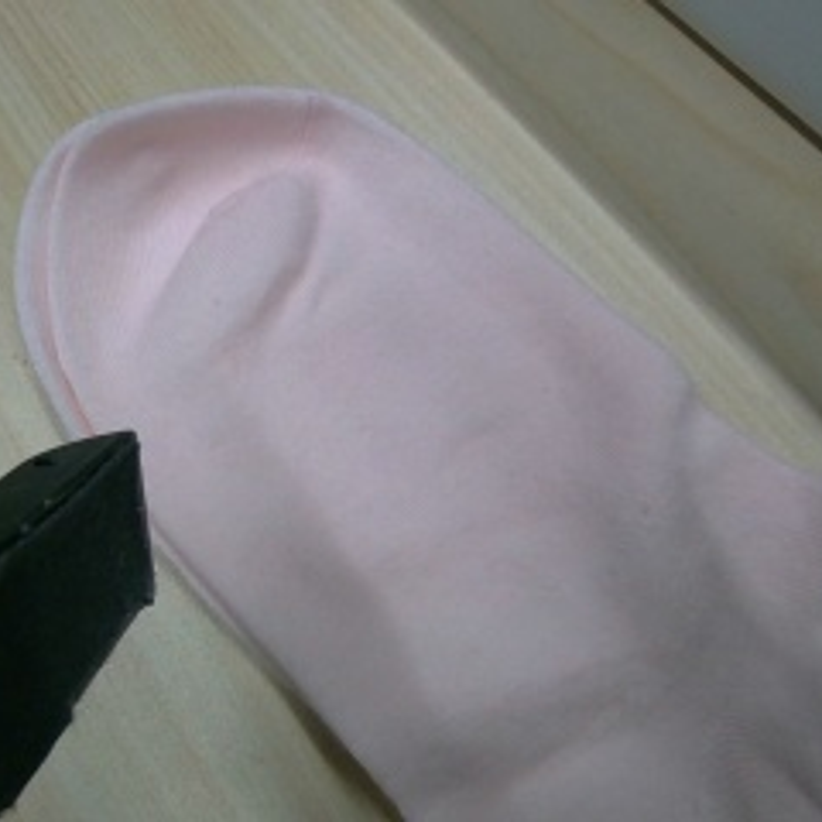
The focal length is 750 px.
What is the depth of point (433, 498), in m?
0.129
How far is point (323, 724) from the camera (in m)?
0.118
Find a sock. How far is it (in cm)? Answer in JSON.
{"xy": [470, 515], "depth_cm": 12.8}
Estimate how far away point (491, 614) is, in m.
0.122
